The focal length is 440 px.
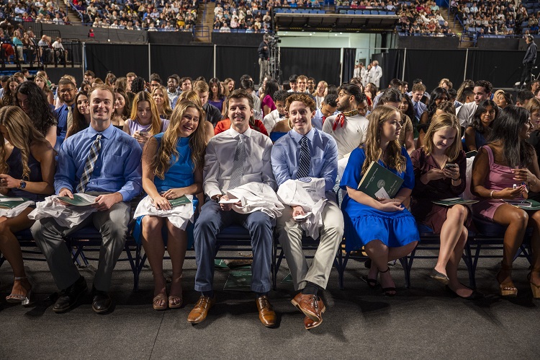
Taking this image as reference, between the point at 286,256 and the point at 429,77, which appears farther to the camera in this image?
the point at 429,77

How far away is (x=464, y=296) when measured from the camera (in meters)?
3.32

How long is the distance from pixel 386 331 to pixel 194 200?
5.62ft

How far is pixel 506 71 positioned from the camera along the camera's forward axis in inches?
713

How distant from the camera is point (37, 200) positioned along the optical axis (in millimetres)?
3492

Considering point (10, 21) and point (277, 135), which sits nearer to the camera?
point (277, 135)

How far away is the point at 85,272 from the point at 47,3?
63.7ft

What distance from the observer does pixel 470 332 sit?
2867 mm

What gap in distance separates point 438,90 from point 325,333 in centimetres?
455

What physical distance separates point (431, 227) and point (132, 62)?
1486 cm

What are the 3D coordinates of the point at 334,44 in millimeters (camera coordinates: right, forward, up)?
(3877, 26453, 8144)

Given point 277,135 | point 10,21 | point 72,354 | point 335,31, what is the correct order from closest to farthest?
1. point 72,354
2. point 277,135
3. point 10,21
4. point 335,31

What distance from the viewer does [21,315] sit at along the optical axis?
304cm

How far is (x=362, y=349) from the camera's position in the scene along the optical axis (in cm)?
268

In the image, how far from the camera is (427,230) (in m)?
3.45

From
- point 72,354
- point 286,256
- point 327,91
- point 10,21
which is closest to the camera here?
point 72,354

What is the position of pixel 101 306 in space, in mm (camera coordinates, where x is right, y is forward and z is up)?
(-1179, 3070, -880)

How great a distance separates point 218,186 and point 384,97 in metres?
2.47

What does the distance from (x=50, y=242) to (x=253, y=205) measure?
56.3 inches

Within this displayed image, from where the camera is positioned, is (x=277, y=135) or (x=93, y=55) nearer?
(x=277, y=135)

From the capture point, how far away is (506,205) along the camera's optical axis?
3434mm

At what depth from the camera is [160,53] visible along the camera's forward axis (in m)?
16.1

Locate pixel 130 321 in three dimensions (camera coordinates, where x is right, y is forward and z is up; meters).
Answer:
(-0.95, 2.99, -0.96)
